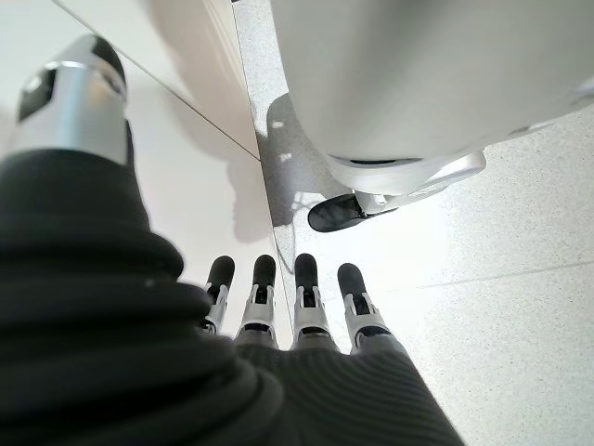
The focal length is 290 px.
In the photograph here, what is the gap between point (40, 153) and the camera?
60mm

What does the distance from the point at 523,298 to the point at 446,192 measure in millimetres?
226

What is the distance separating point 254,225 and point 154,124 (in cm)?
23.1

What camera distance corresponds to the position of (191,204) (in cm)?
26.3

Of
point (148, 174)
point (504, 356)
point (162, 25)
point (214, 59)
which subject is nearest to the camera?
point (148, 174)

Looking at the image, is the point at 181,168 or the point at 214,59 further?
the point at 214,59

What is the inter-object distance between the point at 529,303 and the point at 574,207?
0.620 feet

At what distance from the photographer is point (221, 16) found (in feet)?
1.588

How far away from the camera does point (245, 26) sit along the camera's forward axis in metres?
0.655

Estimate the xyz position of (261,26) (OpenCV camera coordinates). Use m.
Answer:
(-0.034, -0.393, 0.652)

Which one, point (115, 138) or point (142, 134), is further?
point (142, 134)

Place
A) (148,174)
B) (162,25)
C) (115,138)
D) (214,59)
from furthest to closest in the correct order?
(214,59) → (162,25) → (148,174) → (115,138)

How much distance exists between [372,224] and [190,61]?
43.2 cm

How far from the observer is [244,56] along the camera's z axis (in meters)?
0.649

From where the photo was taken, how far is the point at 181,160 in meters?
0.263

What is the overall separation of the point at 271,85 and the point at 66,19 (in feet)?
1.654

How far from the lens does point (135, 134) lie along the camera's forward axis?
20.7 centimetres

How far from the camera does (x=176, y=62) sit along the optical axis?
0.294 metres

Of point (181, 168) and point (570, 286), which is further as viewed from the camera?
point (570, 286)

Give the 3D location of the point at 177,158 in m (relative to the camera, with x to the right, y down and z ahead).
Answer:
(-0.086, -0.041, 0.255)

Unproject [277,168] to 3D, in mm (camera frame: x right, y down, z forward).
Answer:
(2, -80, 619)

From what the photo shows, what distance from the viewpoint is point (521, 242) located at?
54.4cm

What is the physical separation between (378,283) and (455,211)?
200 millimetres
